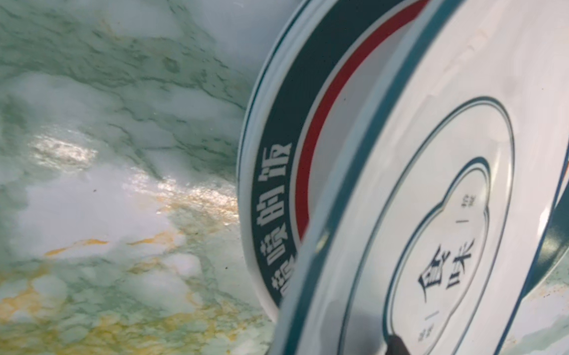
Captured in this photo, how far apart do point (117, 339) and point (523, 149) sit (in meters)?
0.185

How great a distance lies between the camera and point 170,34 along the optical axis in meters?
0.114

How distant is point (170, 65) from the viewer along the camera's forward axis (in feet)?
0.385

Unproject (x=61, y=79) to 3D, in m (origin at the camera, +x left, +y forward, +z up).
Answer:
(0.067, 0.113, 0.029)

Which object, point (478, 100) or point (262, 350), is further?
point (262, 350)

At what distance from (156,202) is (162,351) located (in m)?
0.072

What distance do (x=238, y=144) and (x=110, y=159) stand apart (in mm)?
43

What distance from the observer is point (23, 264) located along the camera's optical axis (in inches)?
5.24

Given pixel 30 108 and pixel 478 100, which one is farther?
pixel 30 108

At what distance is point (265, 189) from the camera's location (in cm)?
11.0

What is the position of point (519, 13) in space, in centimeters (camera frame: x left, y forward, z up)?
(-6.5, 8.2, 4.2)

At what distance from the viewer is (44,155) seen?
12.0cm

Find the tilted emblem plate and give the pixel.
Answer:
(448, 205)

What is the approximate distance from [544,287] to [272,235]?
0.234 metres

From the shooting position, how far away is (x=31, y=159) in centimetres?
12.0

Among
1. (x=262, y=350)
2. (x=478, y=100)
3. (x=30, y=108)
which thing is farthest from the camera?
(x=262, y=350)

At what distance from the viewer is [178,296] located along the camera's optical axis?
0.505ft

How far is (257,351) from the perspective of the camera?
179 mm
